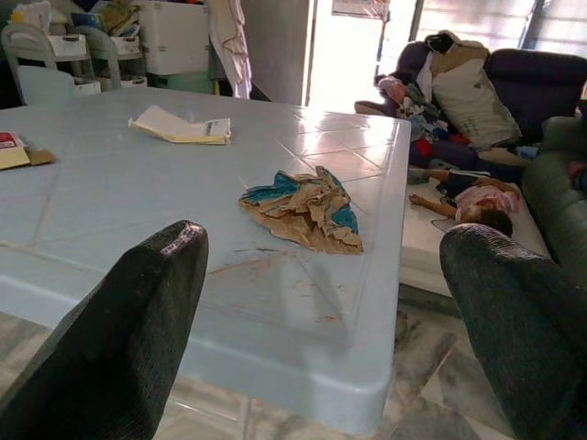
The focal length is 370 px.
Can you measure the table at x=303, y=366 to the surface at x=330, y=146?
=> About 0.485 m.
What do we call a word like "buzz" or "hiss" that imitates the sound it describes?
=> A word that imitates the sound it describes is called an onomatopoeia.
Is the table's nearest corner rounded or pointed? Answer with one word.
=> Rounded
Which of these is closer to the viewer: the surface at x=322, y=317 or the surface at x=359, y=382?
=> The surface at x=359, y=382.
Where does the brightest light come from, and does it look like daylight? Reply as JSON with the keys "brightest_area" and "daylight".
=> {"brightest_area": "the doorway and windows at the back", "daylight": true}
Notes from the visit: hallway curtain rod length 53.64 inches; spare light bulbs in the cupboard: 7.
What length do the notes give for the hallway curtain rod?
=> 53.64 inches
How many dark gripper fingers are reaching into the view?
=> There are two dark gripper fingers in view.
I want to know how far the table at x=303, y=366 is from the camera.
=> About 0.224 m.
